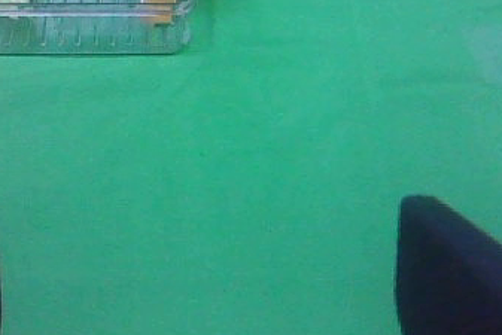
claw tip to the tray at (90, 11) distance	12.8 in
